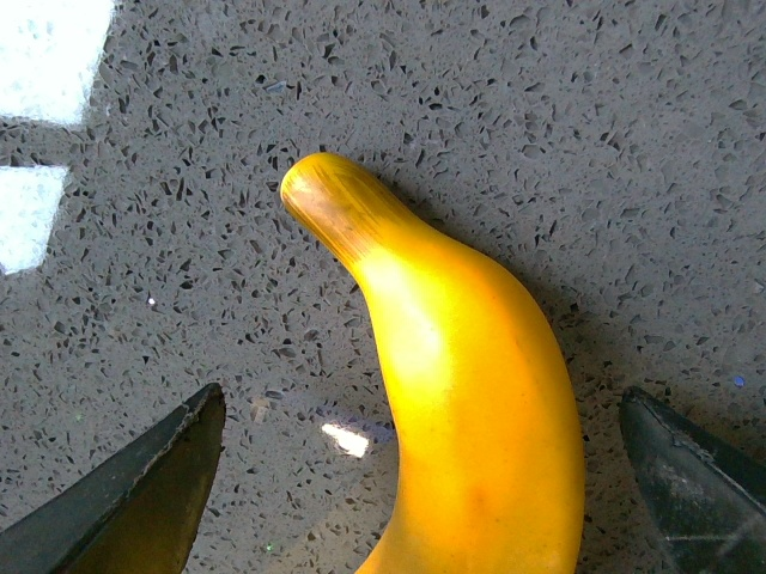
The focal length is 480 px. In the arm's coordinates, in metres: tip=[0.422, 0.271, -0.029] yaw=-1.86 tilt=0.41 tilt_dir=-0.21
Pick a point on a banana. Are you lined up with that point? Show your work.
Banana: at (467, 396)
Going straight down, the gripper lands at: (420, 399)
Offset right in the image ≈ 0.007 m
Offset up in the image ≈ 0.006 m
Image right, in the arm's axes = (cos(yaw), sin(yaw)) = (cos(-1.86), sin(-1.86)) = (-0.285, -0.958)
Image up, in the arm's axes = (-sin(yaw), cos(yaw)) = (0.958, -0.285)
Move = offset right × image right + offset up × image up = 0.007 × (-0.285, -0.958) + 0.006 × (0.958, -0.285) = (0.004, -0.008) m
New position = tip + move = (0.422, 0.271) + (0.004, -0.008) = (0.426, 0.263) m
Distance to move = √(0.004² + (-0.008)²) = 0.009 m
Lined up (within 0.02 m)? 0.009 < 0.02, so yes
